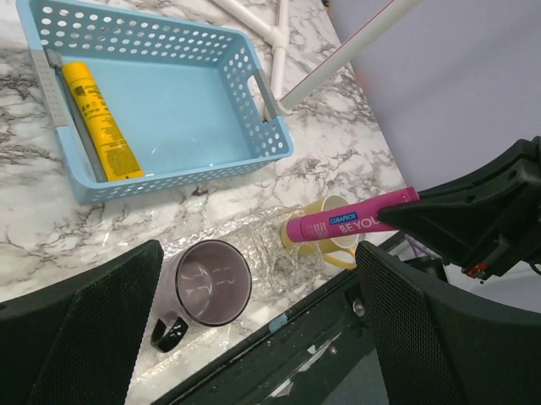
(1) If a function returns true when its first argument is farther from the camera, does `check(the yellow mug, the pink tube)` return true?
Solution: yes
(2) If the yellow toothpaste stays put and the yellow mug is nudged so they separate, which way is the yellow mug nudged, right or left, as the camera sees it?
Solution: right
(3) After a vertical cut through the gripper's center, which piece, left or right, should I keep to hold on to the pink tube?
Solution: right
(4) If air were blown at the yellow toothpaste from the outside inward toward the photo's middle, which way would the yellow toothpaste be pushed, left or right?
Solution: right
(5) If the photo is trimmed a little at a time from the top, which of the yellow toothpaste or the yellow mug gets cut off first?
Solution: the yellow toothpaste
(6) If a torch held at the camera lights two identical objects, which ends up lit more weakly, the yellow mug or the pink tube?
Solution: the yellow mug
